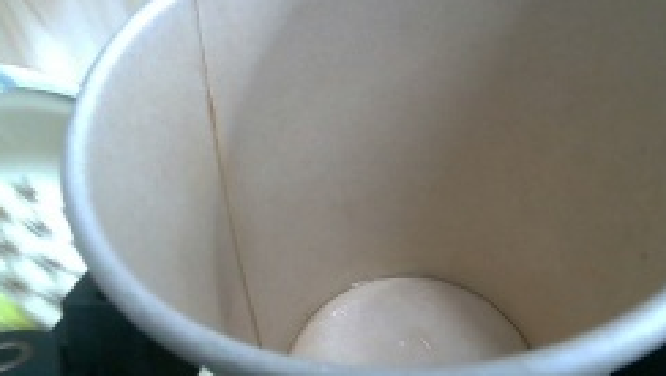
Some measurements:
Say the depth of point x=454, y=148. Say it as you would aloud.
Twelve centimetres.
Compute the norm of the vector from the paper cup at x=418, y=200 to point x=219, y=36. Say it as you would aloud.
Seven centimetres.
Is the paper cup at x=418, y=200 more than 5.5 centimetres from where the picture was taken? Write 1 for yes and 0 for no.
1
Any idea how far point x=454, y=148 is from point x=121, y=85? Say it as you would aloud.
Seven centimetres.
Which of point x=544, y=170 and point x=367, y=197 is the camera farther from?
Point x=367, y=197.
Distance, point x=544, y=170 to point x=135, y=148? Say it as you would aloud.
Seven centimetres.
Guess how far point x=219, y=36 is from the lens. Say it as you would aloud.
Nine centimetres.
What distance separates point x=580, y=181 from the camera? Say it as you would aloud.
Nine centimetres.
